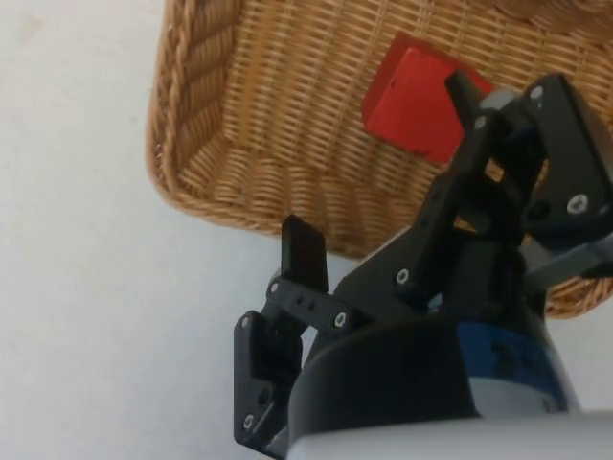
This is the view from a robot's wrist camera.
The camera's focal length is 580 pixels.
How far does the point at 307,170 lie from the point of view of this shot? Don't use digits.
thirty-eight centimetres
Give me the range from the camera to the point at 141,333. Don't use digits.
forty-seven centimetres
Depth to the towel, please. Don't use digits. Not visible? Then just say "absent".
absent
